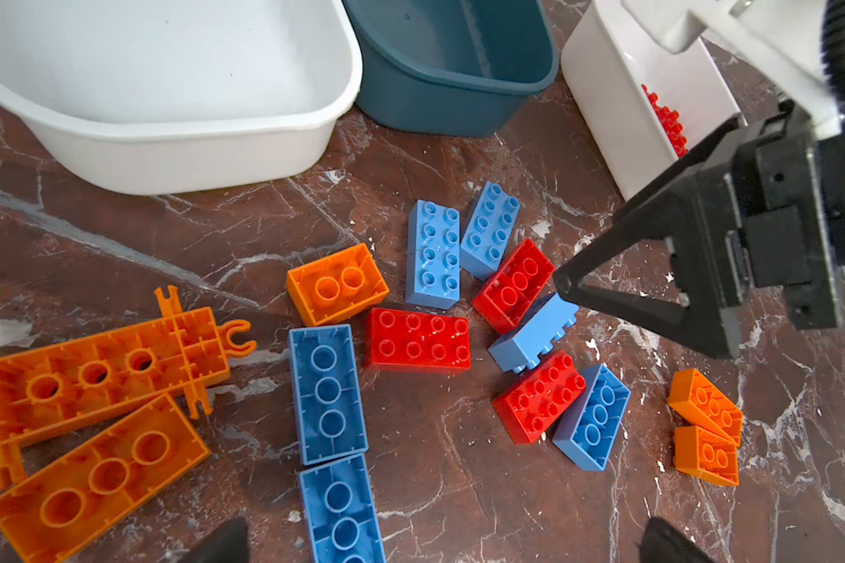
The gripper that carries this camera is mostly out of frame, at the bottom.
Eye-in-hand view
Fingertips: closer than 6 centimetres to the blue brick located at (323, 356)? -> No
Please estimate the fingertips' distance from the small orange plastic brick located at (338, 285). Answer in centimeters. Round it. -> 16 centimetres
What is the separation between the fingertips and the white tub located at (178, 81)? Answer in centimeters. Round it. -> 28 centimetres
